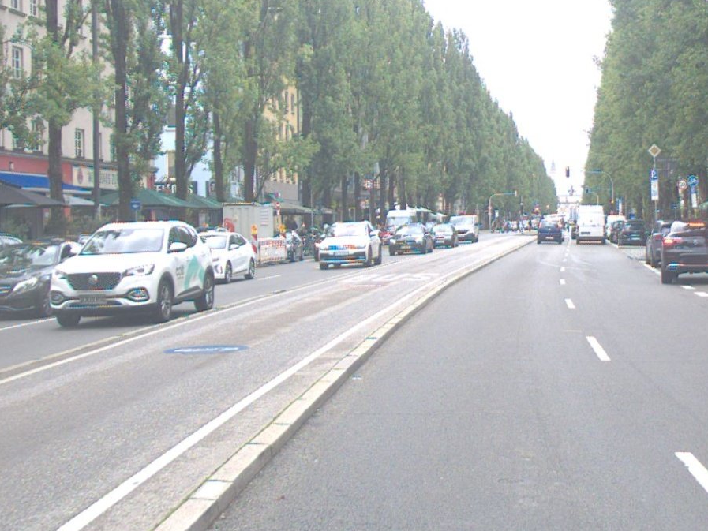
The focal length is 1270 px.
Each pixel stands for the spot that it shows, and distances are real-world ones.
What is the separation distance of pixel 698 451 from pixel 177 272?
15.1m

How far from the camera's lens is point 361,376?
41.7 ft

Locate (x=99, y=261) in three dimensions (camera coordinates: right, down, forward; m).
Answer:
(-4.25, -0.07, 21.89)

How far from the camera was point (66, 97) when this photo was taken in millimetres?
40402

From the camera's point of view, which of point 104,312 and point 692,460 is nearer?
point 692,460

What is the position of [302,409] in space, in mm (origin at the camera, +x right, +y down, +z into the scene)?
(-391, 1066, 9998)

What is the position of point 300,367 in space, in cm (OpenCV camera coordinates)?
(-53, 97, 1289)

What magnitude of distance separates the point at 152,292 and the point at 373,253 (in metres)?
25.4

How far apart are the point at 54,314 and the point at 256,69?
49995mm

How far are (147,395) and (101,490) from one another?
3.97m

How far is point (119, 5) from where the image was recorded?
54106 millimetres

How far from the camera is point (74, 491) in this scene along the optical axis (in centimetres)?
729

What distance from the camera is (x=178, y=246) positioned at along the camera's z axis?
23.0 m

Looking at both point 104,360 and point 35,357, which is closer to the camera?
point 104,360

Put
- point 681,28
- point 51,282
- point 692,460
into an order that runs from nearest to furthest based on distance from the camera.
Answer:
point 692,460 < point 51,282 < point 681,28

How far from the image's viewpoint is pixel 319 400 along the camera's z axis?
10.5 m

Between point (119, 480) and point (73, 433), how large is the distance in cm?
207

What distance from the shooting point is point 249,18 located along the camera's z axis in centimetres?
6659

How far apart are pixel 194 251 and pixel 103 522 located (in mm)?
17650

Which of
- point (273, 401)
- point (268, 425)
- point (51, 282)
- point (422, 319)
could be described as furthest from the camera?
point (51, 282)

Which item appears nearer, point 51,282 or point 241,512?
point 241,512

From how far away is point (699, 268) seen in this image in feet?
107

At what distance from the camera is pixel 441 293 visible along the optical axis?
87.9 feet
